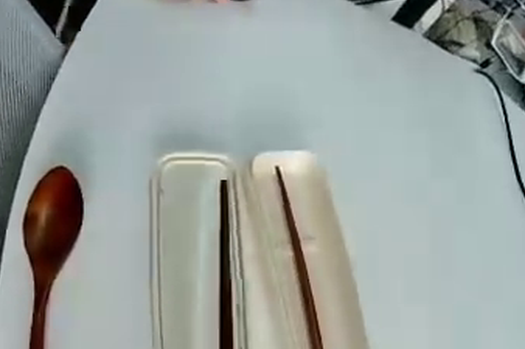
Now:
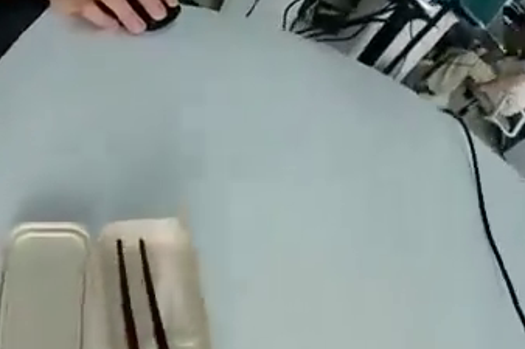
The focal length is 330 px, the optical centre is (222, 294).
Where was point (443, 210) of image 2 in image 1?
[482, 159]
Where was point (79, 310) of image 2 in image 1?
[230, 225]
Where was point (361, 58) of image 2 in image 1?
[397, 18]
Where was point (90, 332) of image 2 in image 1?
[241, 242]
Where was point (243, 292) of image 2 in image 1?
[350, 213]
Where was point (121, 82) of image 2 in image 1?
[221, 40]
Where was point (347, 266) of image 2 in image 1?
[418, 198]
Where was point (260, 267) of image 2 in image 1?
[359, 194]
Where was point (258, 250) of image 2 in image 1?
[357, 181]
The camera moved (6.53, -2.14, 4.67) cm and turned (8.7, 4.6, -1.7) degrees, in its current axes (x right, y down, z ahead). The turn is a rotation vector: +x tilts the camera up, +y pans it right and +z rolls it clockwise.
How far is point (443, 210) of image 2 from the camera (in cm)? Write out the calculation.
Match in image 1: (482, 159)
Lens distortion: too large to triangulate
Depth by eye ≈ 28.1 cm
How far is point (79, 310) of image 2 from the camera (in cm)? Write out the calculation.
Match in image 1: (230, 225)
Lens distortion: too large to triangulate
Depth by eye ≈ 16.5 cm
